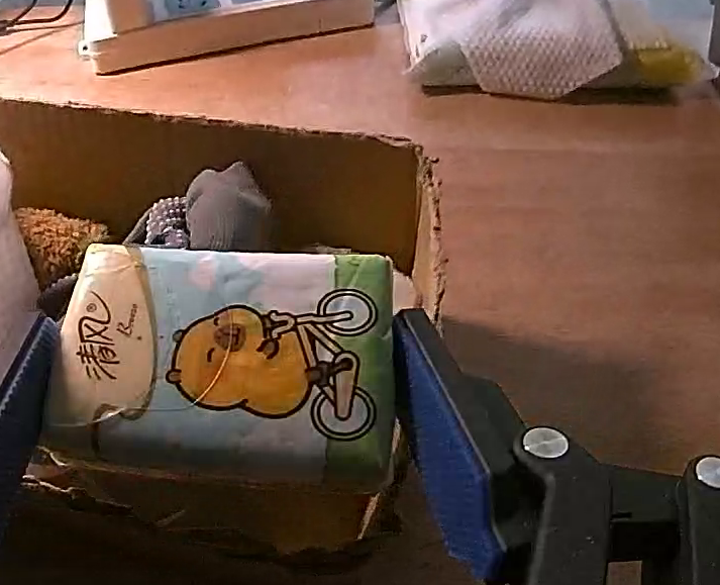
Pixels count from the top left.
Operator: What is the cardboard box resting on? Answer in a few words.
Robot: A brown wooden surface
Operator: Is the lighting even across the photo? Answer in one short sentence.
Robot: No, the top of the photo is brighter, while the bottom is in shadow.
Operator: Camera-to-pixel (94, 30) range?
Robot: approx. 32.7 centimetres
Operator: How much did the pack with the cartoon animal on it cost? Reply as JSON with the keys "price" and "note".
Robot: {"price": null, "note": "The photo doesn't show what the pack cost."}
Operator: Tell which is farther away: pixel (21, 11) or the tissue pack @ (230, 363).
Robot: pixel (21, 11)
